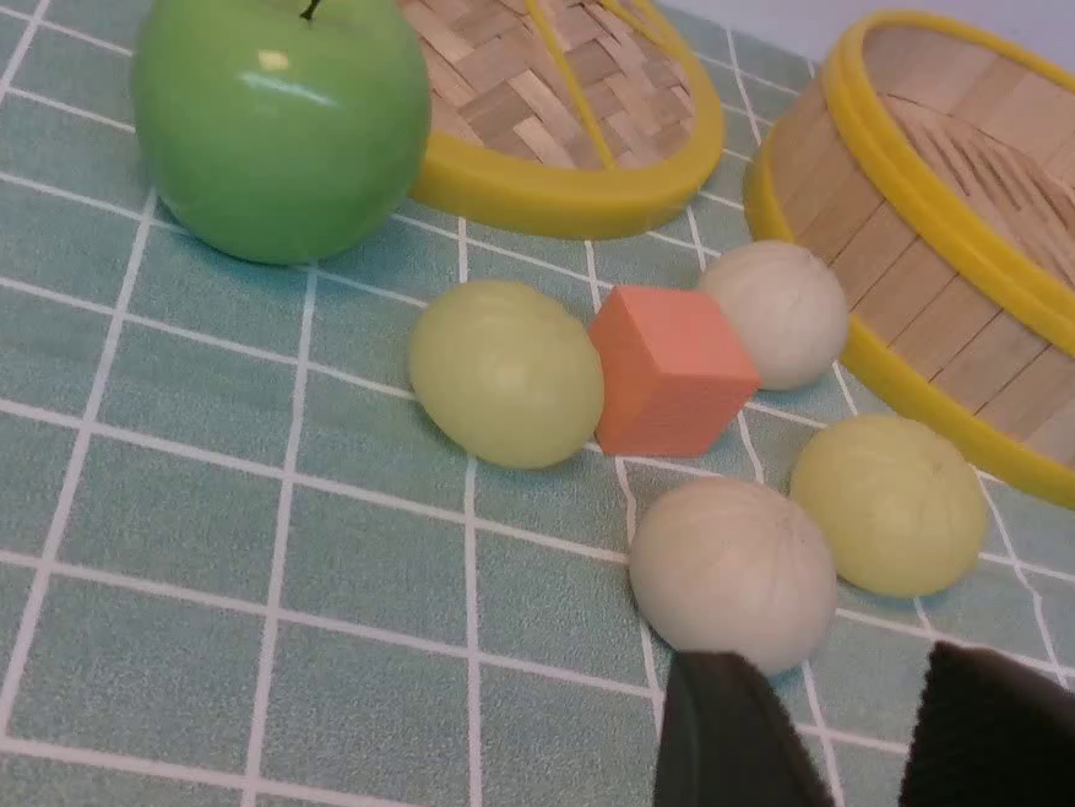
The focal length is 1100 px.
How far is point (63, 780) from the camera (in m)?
0.20
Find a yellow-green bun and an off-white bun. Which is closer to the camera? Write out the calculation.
Yellow-green bun: pixel (891, 503), depth ≈ 30.5 cm
Off-white bun: pixel (729, 572), depth ≈ 26.5 cm
Comparison: 26.5 < 30.5
Closer: off-white bun
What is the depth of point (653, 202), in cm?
38.9
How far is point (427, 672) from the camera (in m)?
0.25
